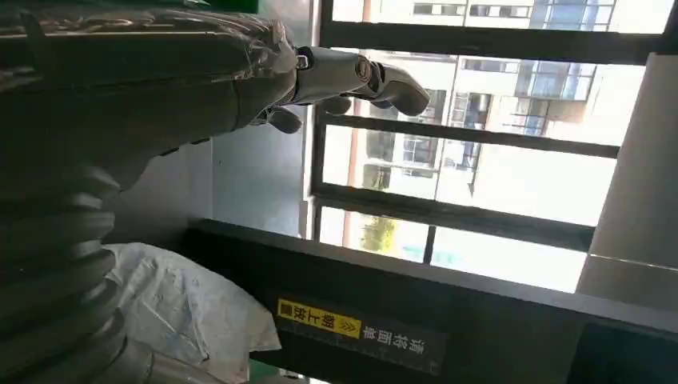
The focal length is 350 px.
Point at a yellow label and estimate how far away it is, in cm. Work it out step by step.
Position in the image: (297, 312)
Edge pixels: (278, 307), (359, 329)
Span in the image = √((359 - 278)² + (329 - 307)²) = 84 px
Real span ≈ 8.8 cm
Depth = focal length × real span / span in the image = 350 × 8.8 / 84 = 36.7 cm
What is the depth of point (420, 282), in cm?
30.5
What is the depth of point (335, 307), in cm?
33.5
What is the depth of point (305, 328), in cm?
34.9
